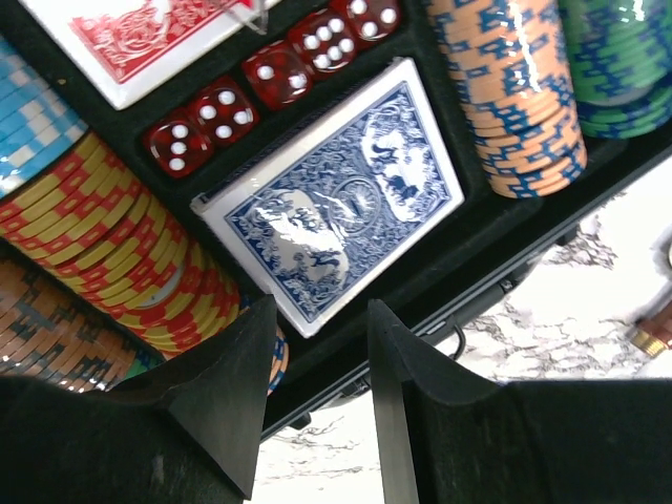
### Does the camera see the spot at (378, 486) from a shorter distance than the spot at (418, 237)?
nope

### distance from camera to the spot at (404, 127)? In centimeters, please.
15.0 centimetres

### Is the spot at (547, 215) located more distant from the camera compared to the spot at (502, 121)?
yep

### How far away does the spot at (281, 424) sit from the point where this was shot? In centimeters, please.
17.0 centimetres

